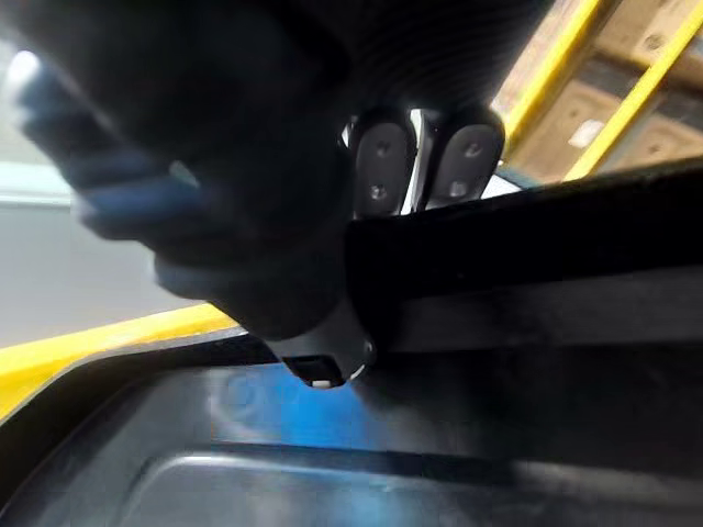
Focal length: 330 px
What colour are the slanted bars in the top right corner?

Yellow

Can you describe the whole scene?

A large dark shape, blurred and partly in shadow, fills the upper middle of the view, with two rounded dark pieces beside it. Below is a glossy black moulded surface with a raised rim and some blue reflections. Yellow bars and tan surfaces are at the top right, and a pale grey area with a yellow edge is on the left.

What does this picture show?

A blurry close-up of a dark, ridged object and two rounded dark pieces with screw-like dots, above a shiny black moulded surface.

Given the spot at 441,440 and the spot at pixel 266,298, return the one farther from the camera. Use a full sentence.

In terms of distance to the camera, between the spot at 441,440 and the spot at pixel 266,298 the larger belongs to the spot at 441,440.

